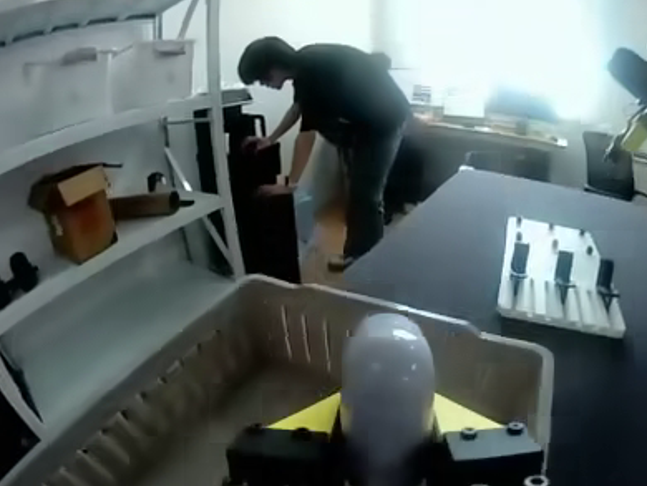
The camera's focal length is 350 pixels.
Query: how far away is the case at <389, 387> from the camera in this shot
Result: ~7.5 cm
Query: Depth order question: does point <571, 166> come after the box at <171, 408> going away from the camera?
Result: Yes
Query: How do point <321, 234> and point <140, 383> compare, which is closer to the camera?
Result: Point <140, 383>
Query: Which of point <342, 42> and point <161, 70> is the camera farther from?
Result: Point <342, 42>
